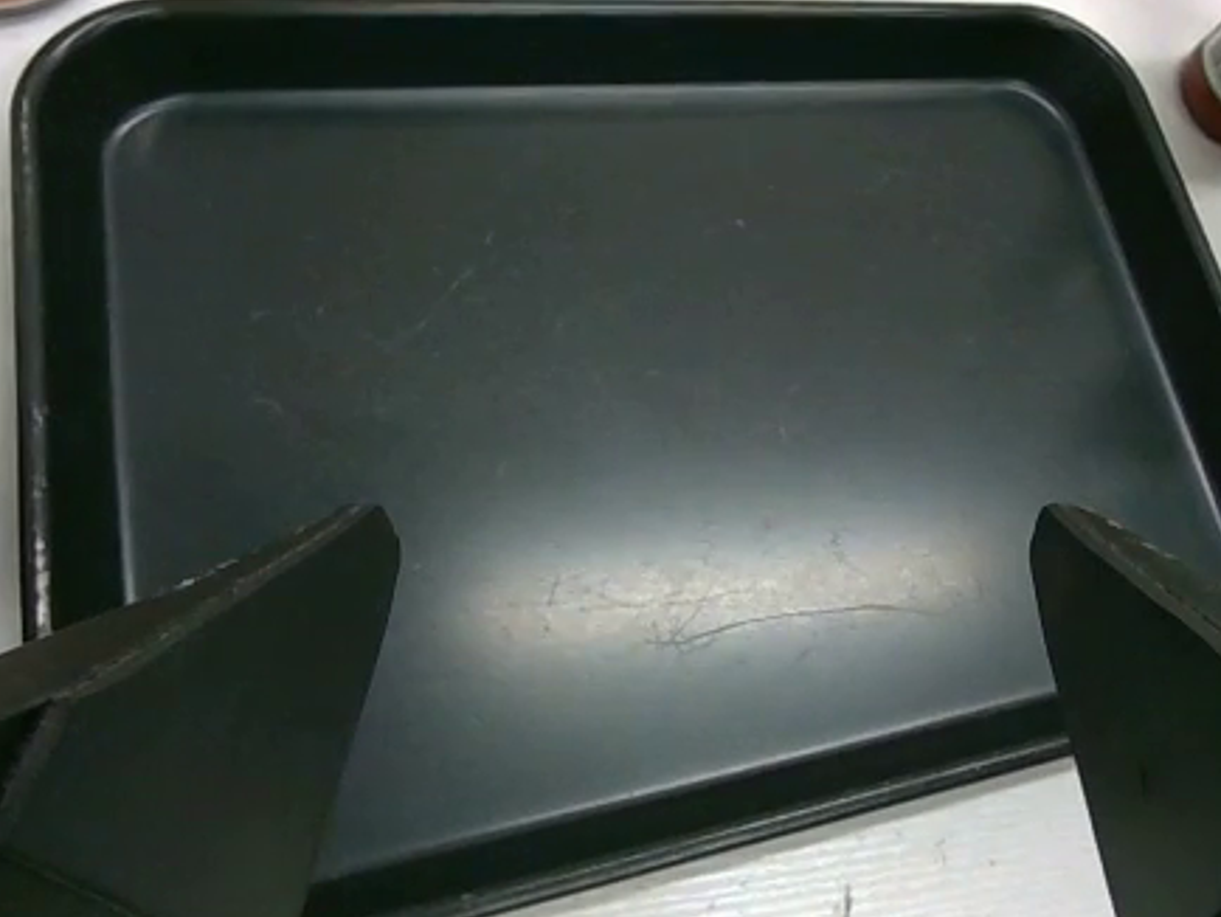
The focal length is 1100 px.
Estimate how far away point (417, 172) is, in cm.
31.5
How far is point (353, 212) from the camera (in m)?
0.304
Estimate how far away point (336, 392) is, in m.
0.285
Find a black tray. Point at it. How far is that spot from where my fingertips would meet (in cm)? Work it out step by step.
Where the fingertips would meet: pixel (709, 532), depth ≈ 14.9 cm
Black tray: pixel (713, 324), depth ≈ 32.4 cm
Ahead = object depth - fingertip depth = 32.4 - 14.9 = 17.5 cm
Right of the fingertips ≈ -0.5 cm
Down from the fingertips ≈ -4.2 cm
Total distance = sqrt(ahead^2 + right^2 + down^2) = sqrt(17.5^2 + (-0.5)^2 + (-4.2)^2) = 18.0 cm
